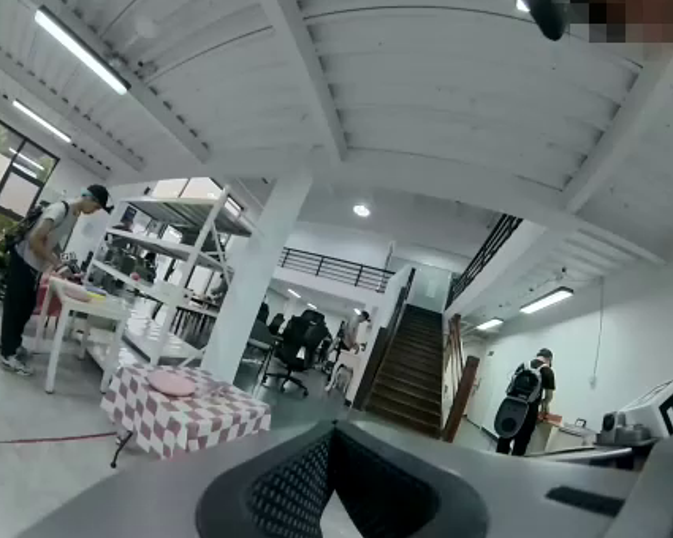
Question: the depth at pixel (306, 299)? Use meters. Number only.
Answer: 6.40

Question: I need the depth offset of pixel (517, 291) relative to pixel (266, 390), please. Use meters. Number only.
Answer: 0.78

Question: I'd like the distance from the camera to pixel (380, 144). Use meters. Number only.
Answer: 2.05

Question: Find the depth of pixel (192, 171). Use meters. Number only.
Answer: 3.04

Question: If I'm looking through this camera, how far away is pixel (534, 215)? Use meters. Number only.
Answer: 1.65

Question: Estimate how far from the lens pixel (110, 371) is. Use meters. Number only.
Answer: 1.41

